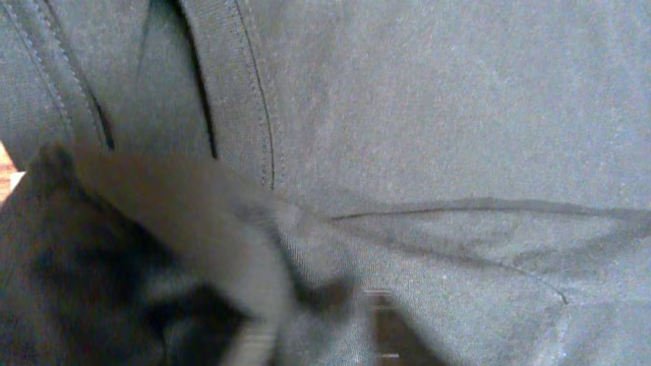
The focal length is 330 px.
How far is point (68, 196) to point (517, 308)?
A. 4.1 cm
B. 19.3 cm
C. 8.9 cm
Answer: B.
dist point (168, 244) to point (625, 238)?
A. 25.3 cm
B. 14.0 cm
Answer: A.
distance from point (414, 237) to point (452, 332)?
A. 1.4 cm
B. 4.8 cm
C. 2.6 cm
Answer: B.
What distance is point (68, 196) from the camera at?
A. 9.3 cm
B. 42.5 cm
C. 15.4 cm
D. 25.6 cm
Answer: A.
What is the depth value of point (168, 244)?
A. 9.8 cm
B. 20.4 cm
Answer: A.
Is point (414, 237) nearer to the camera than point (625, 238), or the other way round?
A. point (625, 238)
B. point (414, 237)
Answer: B.
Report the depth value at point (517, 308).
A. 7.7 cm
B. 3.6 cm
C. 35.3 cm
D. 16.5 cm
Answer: D.
